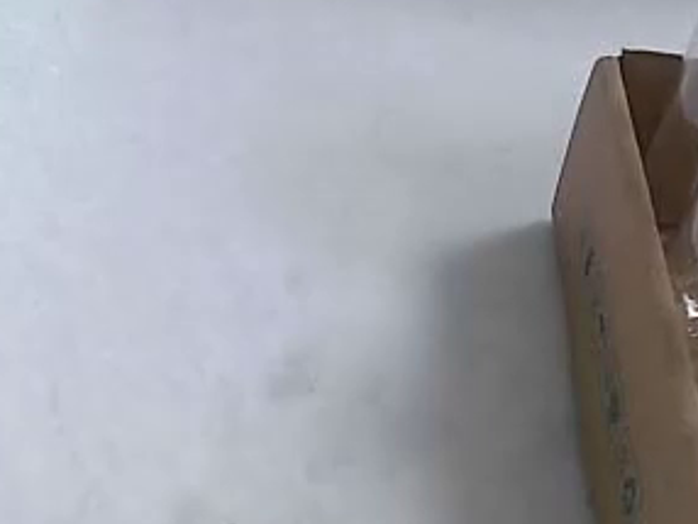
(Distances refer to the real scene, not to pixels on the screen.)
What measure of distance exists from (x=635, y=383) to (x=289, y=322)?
88mm

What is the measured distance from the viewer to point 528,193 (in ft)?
1.036

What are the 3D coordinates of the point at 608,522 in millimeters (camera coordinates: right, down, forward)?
(54, 54, 226)

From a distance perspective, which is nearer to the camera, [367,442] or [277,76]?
[367,442]

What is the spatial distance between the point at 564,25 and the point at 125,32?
0.482 feet

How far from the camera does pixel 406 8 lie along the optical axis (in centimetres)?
37.8

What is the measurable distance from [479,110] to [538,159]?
0.027 metres

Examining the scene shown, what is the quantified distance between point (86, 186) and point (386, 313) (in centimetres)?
8.9

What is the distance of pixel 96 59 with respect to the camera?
0.338 metres

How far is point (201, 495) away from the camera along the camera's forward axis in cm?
23.1

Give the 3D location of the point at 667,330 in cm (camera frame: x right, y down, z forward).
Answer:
(5.9, 1.3, 20.7)

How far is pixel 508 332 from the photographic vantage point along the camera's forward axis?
0.904 ft

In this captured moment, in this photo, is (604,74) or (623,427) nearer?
(623,427)

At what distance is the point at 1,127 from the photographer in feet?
1.019

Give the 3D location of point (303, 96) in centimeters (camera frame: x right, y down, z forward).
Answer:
(-1.4, -5.0, 33.7)

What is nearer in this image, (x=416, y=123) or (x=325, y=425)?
(x=325, y=425)

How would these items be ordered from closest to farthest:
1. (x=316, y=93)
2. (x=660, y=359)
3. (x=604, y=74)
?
(x=660, y=359) < (x=604, y=74) < (x=316, y=93)

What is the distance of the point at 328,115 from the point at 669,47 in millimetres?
126

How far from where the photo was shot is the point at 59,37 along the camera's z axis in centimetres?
34.4

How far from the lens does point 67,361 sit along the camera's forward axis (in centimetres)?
25.3

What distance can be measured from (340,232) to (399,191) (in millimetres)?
25

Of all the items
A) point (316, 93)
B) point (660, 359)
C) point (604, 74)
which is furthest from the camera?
point (316, 93)

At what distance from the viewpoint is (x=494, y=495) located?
0.239m
